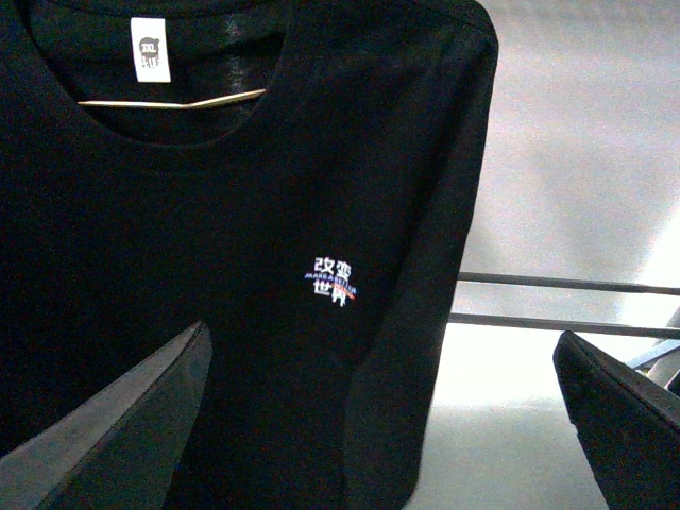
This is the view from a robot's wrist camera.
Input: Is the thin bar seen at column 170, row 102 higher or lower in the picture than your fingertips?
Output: higher
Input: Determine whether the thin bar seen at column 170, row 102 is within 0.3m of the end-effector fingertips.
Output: yep
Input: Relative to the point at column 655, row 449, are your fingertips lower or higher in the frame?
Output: higher
